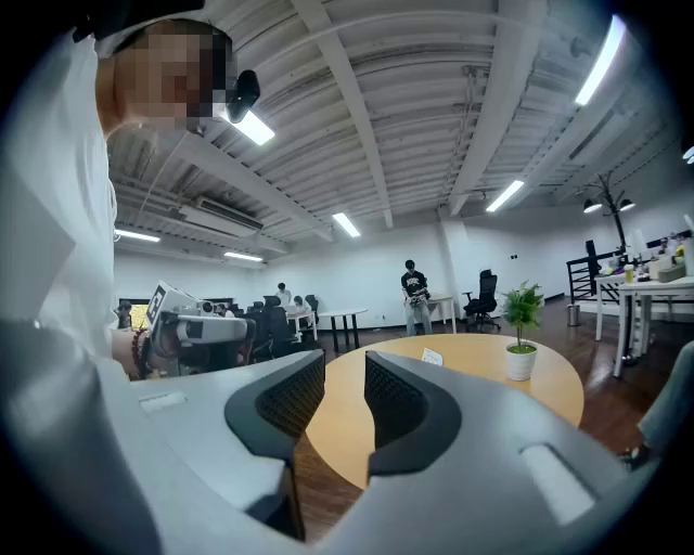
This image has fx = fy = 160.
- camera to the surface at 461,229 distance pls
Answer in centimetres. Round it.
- 359 cm
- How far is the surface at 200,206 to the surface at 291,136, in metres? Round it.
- 1.98 m
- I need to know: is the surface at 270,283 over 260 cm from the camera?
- yes
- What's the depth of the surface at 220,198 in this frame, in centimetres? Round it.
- 242 cm
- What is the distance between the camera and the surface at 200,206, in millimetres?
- 2127 mm
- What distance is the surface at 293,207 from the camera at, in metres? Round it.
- 2.92 m
